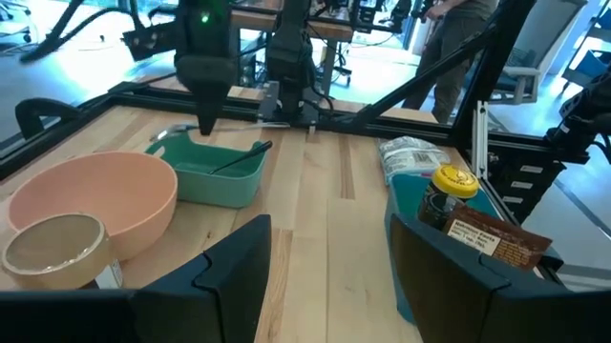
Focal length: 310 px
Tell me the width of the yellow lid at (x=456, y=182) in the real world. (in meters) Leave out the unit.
0.047
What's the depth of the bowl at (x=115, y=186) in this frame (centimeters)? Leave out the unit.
37.9
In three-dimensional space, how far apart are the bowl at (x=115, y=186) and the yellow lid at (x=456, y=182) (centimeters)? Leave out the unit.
40.1
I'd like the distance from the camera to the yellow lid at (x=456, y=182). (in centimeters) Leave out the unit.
33.5
